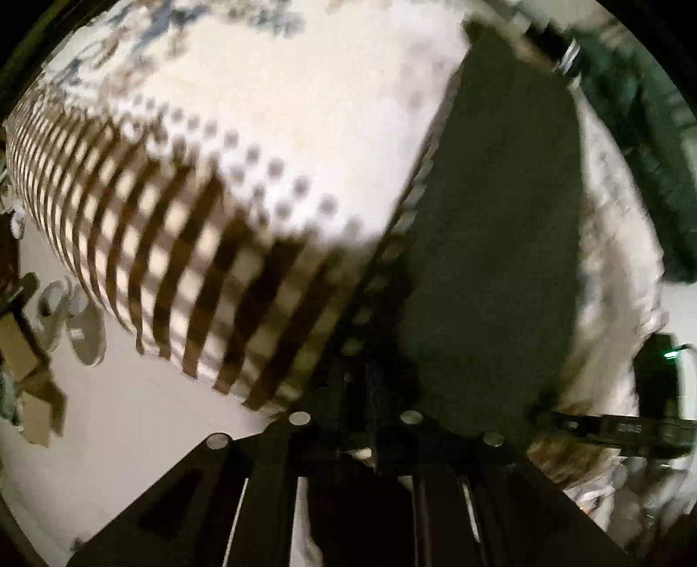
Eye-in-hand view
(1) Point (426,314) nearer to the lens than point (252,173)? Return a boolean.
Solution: False
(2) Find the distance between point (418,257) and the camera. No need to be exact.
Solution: ~16 centimeters.
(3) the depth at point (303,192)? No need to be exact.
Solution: ~14 centimeters.
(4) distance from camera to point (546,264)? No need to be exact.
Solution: ~20 centimeters.
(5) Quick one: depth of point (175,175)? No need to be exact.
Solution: ~12 centimeters.
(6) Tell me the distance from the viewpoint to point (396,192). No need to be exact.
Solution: ~16 centimeters.
